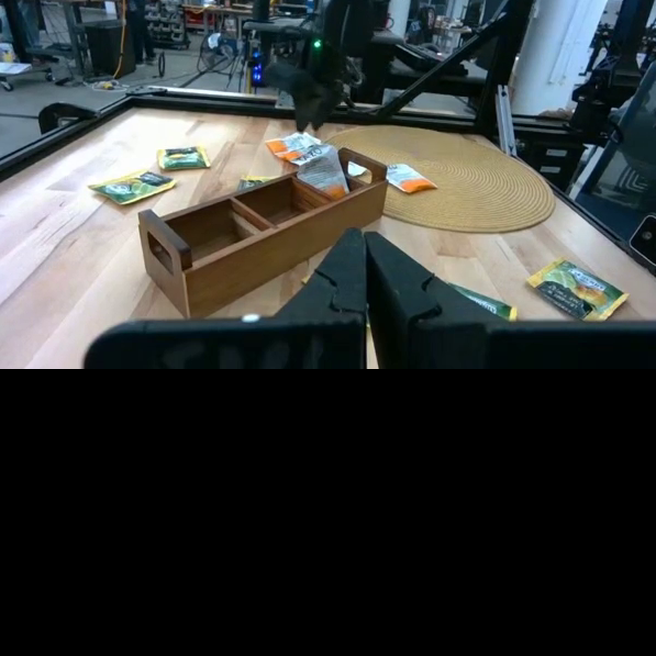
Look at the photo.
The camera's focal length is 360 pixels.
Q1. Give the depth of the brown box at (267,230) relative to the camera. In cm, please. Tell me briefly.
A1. Around 29.6 cm.

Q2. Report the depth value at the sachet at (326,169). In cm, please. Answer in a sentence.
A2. I'd say 39.0 cm.

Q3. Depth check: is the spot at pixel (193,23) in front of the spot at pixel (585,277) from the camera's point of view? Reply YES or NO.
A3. NO.

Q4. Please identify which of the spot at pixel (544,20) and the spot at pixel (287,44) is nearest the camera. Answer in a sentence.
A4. It looks like the spot at pixel (287,44) is nearer.

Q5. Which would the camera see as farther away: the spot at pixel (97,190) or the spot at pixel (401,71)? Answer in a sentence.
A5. It would be the spot at pixel (401,71).

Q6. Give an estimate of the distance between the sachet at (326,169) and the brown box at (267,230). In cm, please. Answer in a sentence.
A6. It comes to 11.9 cm.

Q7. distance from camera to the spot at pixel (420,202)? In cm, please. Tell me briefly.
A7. Depth: 45.7 cm.

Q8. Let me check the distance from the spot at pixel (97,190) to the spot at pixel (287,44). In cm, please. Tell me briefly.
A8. About 31.0 cm apart.

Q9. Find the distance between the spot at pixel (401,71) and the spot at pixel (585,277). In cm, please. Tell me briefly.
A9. approx 64.3 cm

